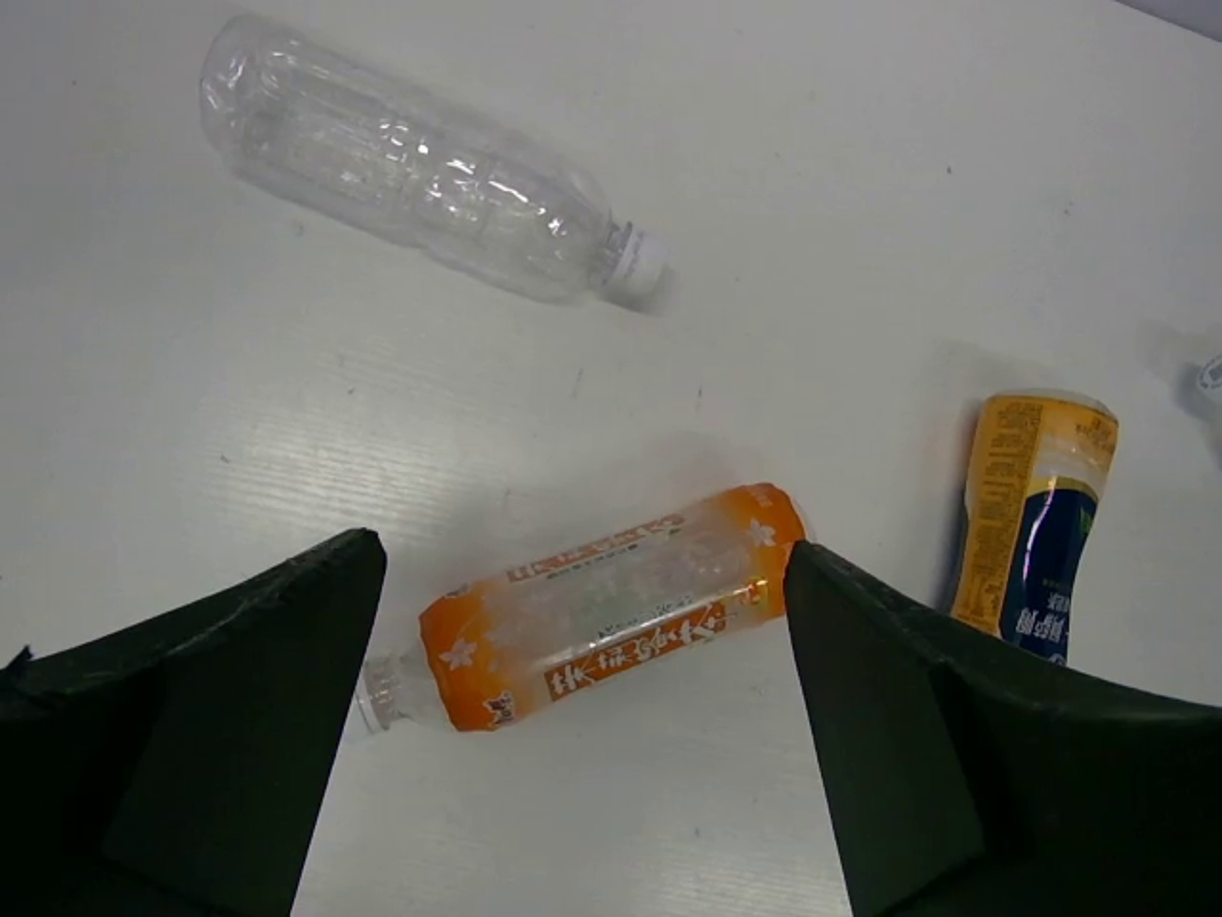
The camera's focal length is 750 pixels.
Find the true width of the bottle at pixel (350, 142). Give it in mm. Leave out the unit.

74

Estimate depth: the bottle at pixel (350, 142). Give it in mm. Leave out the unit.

334

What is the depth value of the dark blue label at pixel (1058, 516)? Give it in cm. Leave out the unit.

35.8

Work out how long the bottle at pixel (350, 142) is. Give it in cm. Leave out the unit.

21.0

